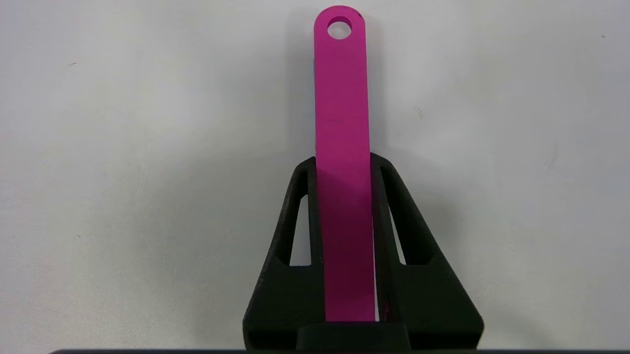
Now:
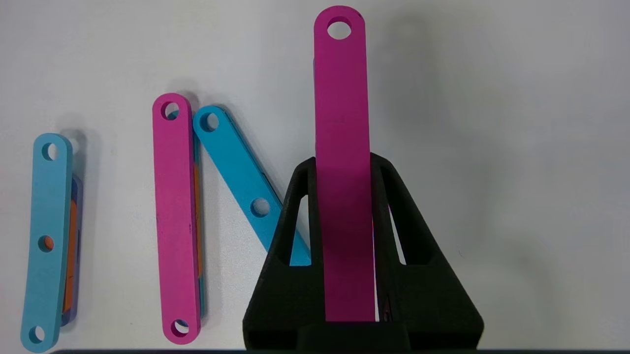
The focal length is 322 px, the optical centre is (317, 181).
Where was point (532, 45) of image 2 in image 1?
out of view
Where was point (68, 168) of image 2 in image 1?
out of view
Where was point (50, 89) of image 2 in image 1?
out of view
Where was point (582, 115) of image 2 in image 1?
out of view
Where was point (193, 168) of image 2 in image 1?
out of view
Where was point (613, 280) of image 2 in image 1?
out of view
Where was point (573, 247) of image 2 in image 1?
out of view
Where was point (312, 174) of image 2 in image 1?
on the gripper
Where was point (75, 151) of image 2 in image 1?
out of view
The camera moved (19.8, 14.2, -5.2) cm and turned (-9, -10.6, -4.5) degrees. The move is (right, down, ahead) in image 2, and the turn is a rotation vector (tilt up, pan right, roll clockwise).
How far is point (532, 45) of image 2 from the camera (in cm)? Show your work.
Same point in image 1: out of view, so can't triangulate
Estimated depth ≈ 15.3 cm
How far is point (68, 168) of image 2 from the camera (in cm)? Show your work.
Same point in image 1: out of view, so can't triangulate
Estimated depth ≈ 16.9 cm
